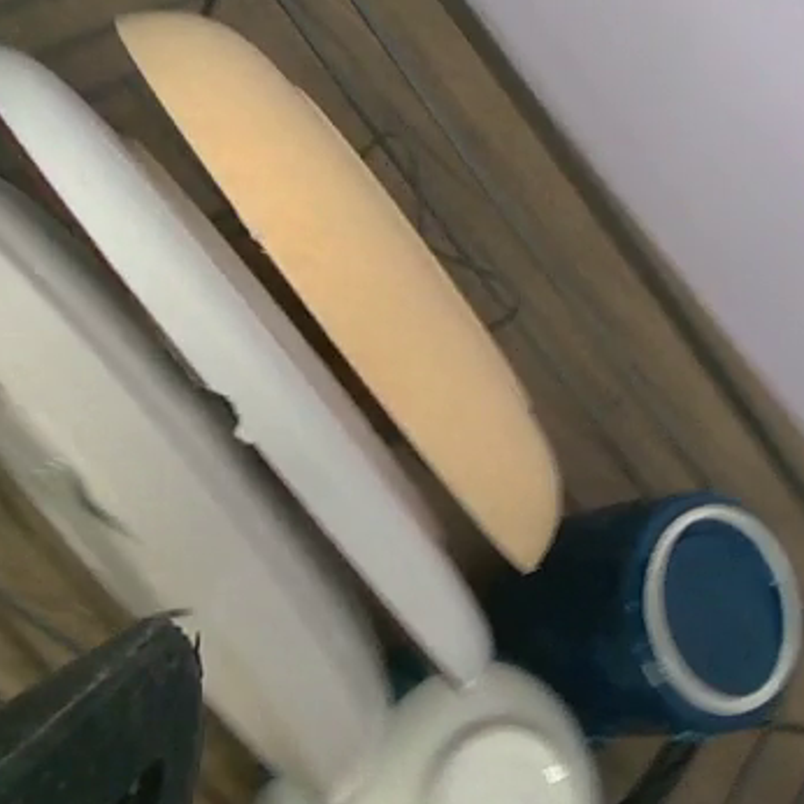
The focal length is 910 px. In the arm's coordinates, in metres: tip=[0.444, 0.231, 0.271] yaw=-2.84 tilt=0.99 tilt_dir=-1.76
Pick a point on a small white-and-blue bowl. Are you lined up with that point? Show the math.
Small white-and-blue bowl: at (472, 800)
Going straight down, the gripper lands at: (261, 692)
Error right in the image ≈ 0.100 m
Error up in the image ≈ -0.026 m
Image right, in the arm's axes = (cos(yaw), sin(yaw)) = (cos(-2.84), sin(-2.84)) = (-0.955, -0.297)
Image up, in the arm's axes = (-sin(yaw), cos(yaw)) = (0.297, -0.955)
Move = error right × image right + error up × image up = 0.100 × (-0.955, -0.297) + (-0.026) × (0.297, -0.955) = (-0.103, -0.005) m
Goal = tip + move = (0.444, 0.231) + (-0.103, -0.005) = (0.341, 0.226) m
Distance to move = √((-0.103)² + (-0.005)²) = 0.103 m
Lined up (within 0.02 m)? 0.103 ≥ 0.02, so no
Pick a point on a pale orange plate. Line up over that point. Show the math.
Pale orange plate: at (345, 280)
Going straight down, the gripper lands at: (261, 692)
Error right in the image ≈ 0.008 m
Error up in the image ≈ 0.080 m
Image right, in the arm's axes = (cos(yaw), sin(yaw)) = (cos(-2.84), sin(-2.84)) = (-0.955, -0.297)
Image up, in the arm's axes = (-sin(yaw), cos(yaw)) = (0.297, -0.955)
Move = error right × image right + error up × image up = 0.008 × (-0.955, -0.297) + 0.080 × (0.297, -0.955) = (0.016, -0.079) m
Goal = tip + move = (0.444, 0.231) + (0.016, -0.079) = (0.460, 0.152) m
Distance to move = √(0.016² + (-0.079)²) = 0.081 m
Already lined up (within 0.02 m)? 0.081 ≥ 0.02, so no
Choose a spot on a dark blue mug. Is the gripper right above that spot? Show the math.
Dark blue mug: at (670, 616)
Going straight down, the gripper lands at: (261, 692)
Error right in the image ≈ 0.161 m
Error up in the image ≈ 0.029 m
Image right, in the arm's axes = (cos(yaw), sin(yaw)) = (cos(-2.84), sin(-2.84)) = (-0.955, -0.297)
Image up, in the arm's axes = (-sin(yaw), cos(yaw)) = (0.297, -0.955)
Move = error right × image right + error up × image up = 0.161 × (-0.955, -0.297) + 0.029 × (0.297, -0.955) = (-0.145, -0.076) m
Goal = tip + move = (0.444, 0.231) + (-0.145, -0.076) = (0.299, 0.155) m
Distance to move = √((-0.145)² + (-0.076)²) = 0.164 m
Lined up (within 0.02 m)? 0.164 ≥ 0.02, so no
